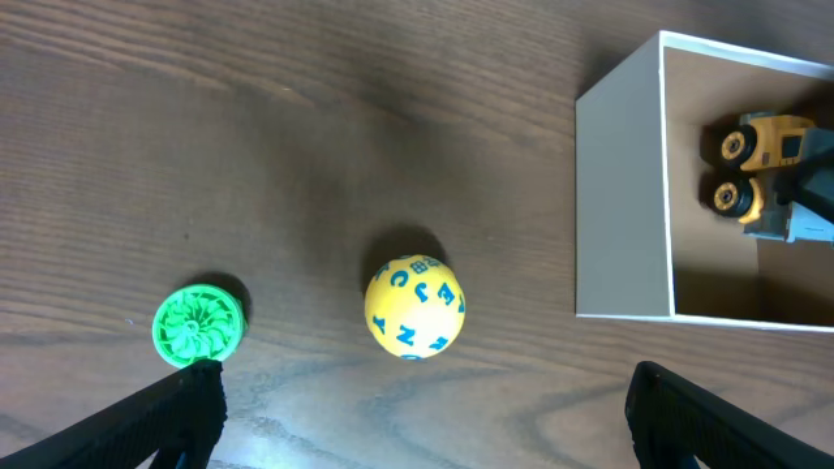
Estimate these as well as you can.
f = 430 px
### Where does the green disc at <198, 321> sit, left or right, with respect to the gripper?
left

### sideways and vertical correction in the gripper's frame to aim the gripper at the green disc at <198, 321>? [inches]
left 5.3 in; down 3.5 in

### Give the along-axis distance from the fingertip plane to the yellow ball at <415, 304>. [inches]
5.3 in

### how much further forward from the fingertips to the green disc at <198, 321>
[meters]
0.136 m

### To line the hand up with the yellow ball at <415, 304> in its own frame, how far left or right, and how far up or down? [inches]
left 0.1 in; down 2.9 in

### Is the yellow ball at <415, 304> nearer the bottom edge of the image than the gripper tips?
no

